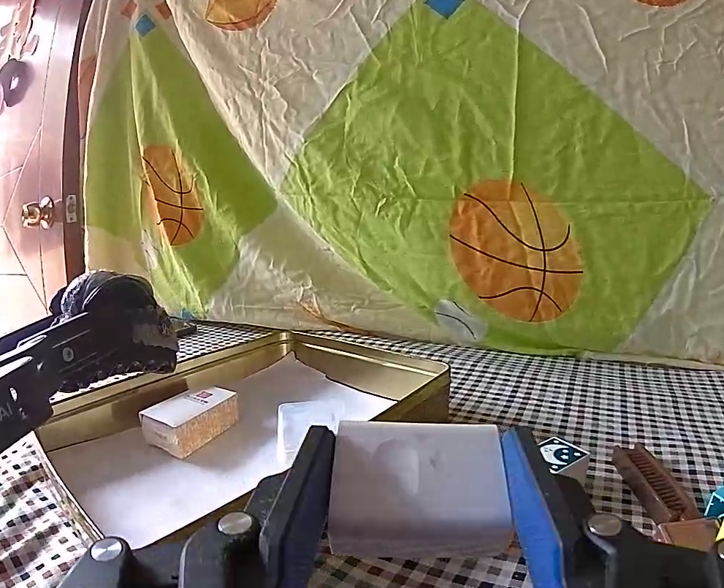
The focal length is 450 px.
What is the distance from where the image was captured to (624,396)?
37.9 centimetres

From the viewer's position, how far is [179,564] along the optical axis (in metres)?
0.07

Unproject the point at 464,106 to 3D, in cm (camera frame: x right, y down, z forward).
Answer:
(11.0, -21.3, 46.6)

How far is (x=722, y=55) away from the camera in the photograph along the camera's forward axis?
33.5 cm

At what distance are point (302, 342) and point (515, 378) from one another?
223mm

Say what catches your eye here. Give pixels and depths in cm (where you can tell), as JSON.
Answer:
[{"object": "gold tin", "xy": [413, 386]}, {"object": "white block", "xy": [424, 491], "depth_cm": 10.3}, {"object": "small carton", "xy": [190, 422], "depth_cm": 29.9}]

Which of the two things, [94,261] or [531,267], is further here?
[94,261]

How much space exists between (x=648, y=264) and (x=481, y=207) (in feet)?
0.65

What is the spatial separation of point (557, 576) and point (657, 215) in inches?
18.32

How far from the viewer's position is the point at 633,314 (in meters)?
0.43

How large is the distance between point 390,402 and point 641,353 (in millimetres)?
300

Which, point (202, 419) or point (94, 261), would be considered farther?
point (94, 261)

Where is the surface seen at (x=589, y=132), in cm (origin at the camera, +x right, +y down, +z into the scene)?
(24.1, -18.0, 41.9)

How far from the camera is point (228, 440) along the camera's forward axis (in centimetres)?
32.0

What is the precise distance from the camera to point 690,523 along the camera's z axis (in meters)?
0.17

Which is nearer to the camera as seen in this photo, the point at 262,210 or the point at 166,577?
the point at 166,577

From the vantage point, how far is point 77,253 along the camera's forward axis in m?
0.75

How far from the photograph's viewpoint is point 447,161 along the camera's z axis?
485 millimetres
